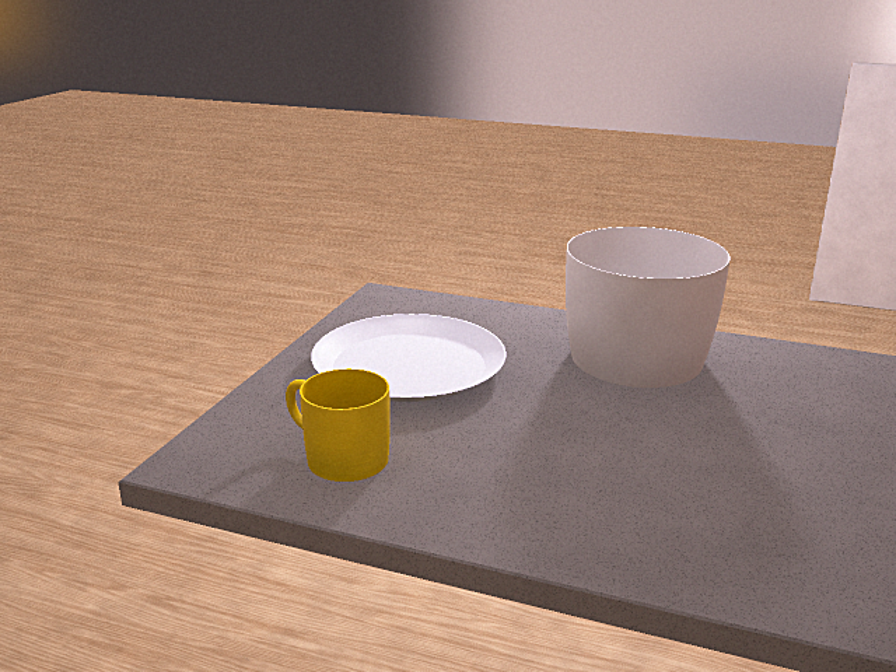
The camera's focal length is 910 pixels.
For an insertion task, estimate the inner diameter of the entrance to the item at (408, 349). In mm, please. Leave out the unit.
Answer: 225
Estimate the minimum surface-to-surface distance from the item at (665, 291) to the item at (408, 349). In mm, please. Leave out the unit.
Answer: 79
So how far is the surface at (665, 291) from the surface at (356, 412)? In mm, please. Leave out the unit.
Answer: 368
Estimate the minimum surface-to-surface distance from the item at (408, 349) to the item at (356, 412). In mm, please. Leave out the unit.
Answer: 55
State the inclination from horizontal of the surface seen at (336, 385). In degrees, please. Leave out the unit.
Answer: 90
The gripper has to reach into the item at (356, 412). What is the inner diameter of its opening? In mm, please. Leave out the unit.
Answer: 81
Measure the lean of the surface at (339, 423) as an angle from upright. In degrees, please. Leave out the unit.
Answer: 0
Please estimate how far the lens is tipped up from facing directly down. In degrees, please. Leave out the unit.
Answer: 66
